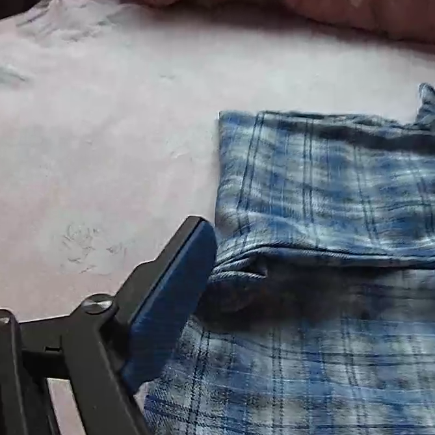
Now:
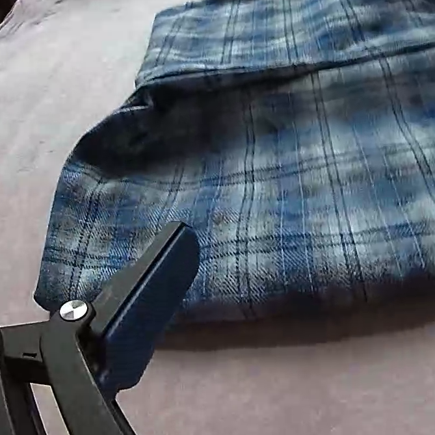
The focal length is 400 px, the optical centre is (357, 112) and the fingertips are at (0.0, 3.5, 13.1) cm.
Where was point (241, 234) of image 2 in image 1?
[361, 420]
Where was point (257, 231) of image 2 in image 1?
[375, 419]
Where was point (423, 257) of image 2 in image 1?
out of view
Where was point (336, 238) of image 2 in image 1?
[433, 430]
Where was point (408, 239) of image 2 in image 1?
out of view
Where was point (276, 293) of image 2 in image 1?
out of view
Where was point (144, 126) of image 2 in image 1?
[248, 288]
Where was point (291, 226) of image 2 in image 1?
[399, 417]
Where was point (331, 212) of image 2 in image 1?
[423, 406]
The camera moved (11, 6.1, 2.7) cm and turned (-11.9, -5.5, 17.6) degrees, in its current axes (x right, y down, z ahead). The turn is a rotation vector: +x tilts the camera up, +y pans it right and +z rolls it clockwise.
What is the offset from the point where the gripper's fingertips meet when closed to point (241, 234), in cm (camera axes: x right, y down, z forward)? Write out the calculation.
Match in image 1: (361, 420)
Lens distortion: too large to triangulate
Estimated depth ≈ 16.0 cm
Right of the camera ≈ -5.0 cm
Down from the camera ≈ 5.2 cm
From the fingertips = (right, down, depth) − fingertips = (-5.0, 5.2, 16.0) − (0.0, 3.5, 13.1) = (-5.0, 1.7, 2.9) cm
Is that point where the fingertips would close? no
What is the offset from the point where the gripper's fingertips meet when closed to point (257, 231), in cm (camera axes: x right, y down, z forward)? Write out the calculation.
Match in image 1: (375, 419)
Lens distortion: too large to triangulate
Estimated depth ≈ 16.1 cm
Right of the camera ≈ -4.3 cm
Down from the camera ≈ 5.1 cm
From the fingertips = (right, down, depth) − fingertips = (-4.3, 5.1, 16.1) − (0.0, 3.5, 13.1) = (-4.3, 1.6, 3.0) cm
Is that point where the fingertips would close? no
